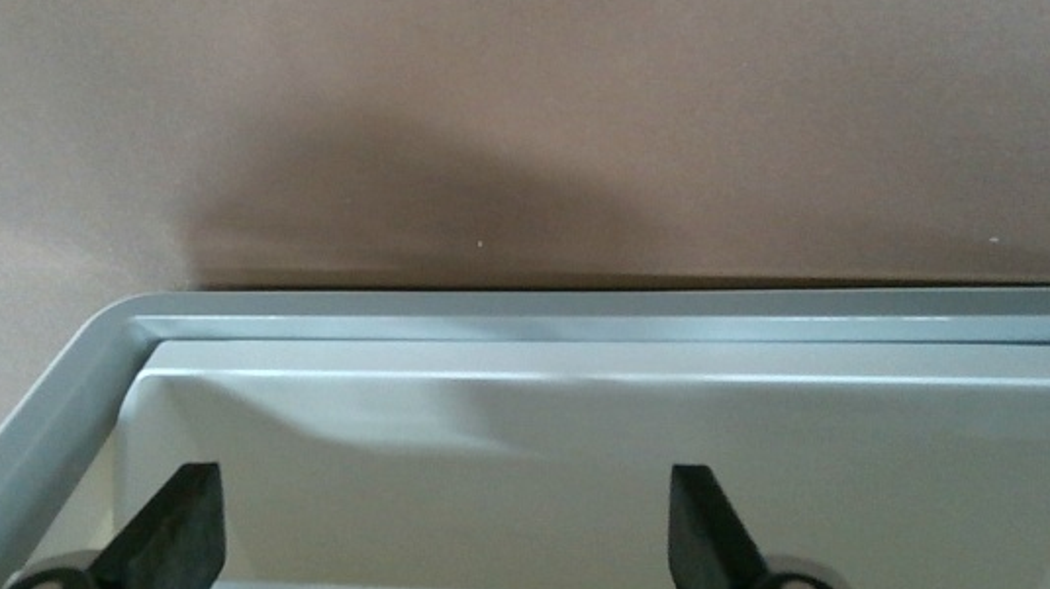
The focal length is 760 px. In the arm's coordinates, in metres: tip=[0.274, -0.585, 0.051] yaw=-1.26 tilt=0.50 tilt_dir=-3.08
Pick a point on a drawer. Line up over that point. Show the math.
Drawer: at (627, 490)
Spot straight below the gripper: (446, 508)
Error right in the picture ≈ 0.042 m
Error up in the picture ≈ -0.030 m, after correcting for the viewing angle (in raw pixels, the point is above the landing spot)
Picture right, in the arm's axes = (cos(yaw), sin(yaw)) = (cos(-1.26), sin(-1.26)) = (0.306, -0.952)
Picture up, in the arm's axes = (-sin(yaw), cos(yaw)) = (0.952, 0.306)
Move = error right × picture right + error up × picture up = 0.042 × (0.306, -0.952) + (-0.030) × (0.952, 0.306) = (-0.016, -0.049) m
Target = tip + move = (0.274, -0.585) + (-0.016, -0.049) = (0.258, -0.634) m
Length of the move = √((-0.016)² + (-0.049)²) = 0.052 m
Lined up before the move (within 0.02 m)? 0.052 ≥ 0.02, so no
